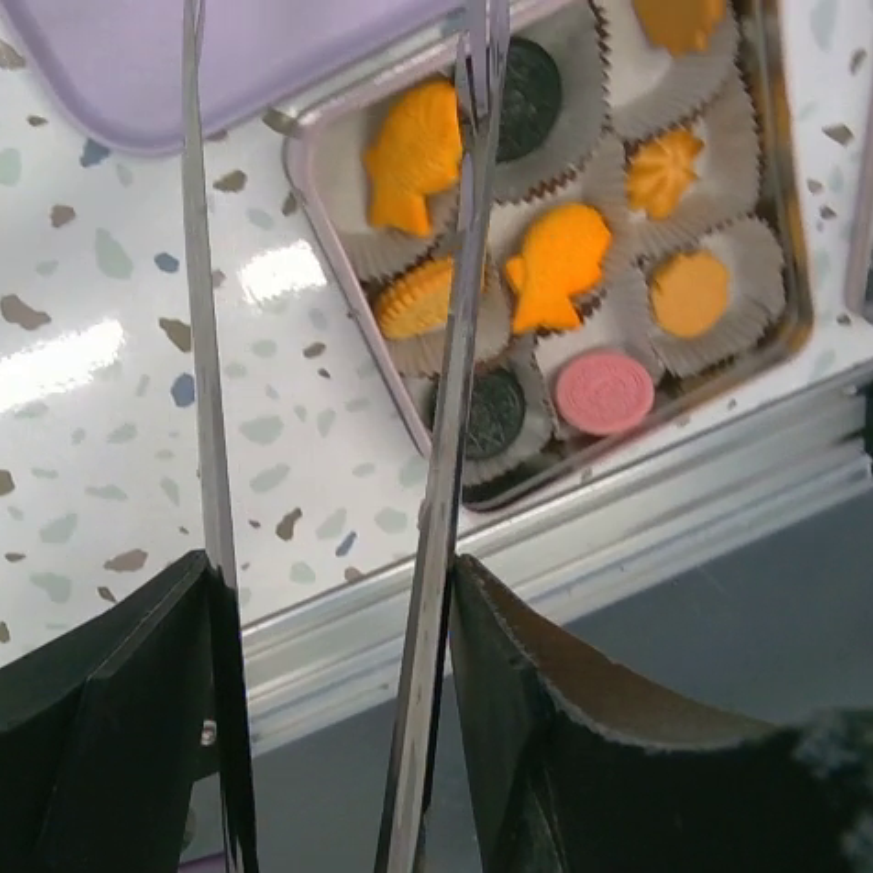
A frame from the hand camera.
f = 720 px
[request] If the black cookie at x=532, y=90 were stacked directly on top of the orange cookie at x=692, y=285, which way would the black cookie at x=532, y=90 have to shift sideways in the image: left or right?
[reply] right
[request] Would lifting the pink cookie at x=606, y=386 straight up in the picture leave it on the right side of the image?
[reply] yes
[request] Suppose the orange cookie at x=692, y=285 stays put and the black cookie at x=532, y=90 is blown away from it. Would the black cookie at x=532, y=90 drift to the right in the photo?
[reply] no
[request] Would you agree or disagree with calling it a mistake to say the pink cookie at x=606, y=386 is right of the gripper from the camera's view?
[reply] disagree
